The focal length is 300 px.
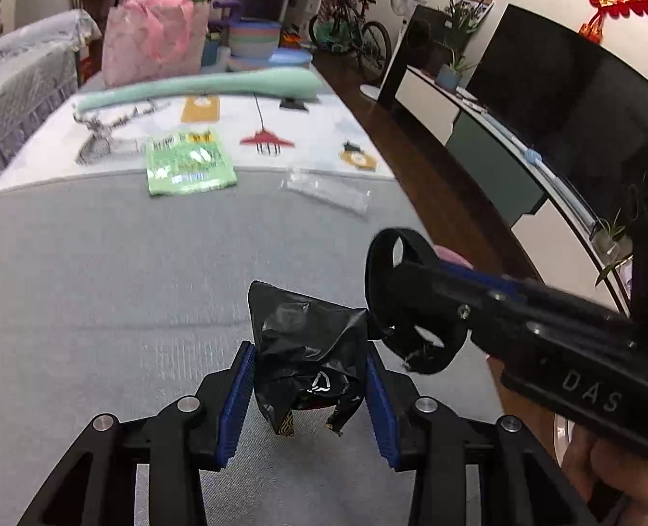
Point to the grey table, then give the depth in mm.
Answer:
[93, 297], 181 mm

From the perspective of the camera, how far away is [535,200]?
879 mm

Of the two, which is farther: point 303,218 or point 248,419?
point 303,218

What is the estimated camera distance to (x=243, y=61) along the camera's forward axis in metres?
0.505

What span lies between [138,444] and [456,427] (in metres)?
0.086

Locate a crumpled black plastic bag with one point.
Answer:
(309, 351)

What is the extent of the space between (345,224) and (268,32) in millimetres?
515

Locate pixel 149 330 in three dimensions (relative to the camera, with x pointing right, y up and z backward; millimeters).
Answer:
(-126, -48, -184)

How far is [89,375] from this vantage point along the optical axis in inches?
5.74

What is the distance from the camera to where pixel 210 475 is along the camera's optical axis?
0.137 meters

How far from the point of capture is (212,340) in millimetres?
196

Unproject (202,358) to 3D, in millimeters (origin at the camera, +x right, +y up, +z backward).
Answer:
(-84, -66, -186)

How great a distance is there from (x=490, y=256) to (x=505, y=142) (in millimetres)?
496

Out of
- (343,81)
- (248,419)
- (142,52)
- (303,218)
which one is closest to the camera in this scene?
(248,419)

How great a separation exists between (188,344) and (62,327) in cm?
10.9

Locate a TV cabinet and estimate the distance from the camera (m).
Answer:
(501, 153), 1.000 m

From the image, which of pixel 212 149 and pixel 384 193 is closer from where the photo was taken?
pixel 212 149

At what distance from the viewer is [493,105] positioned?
3.769 ft

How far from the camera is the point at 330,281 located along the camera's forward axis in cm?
26.1

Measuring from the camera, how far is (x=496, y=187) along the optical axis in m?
1.054
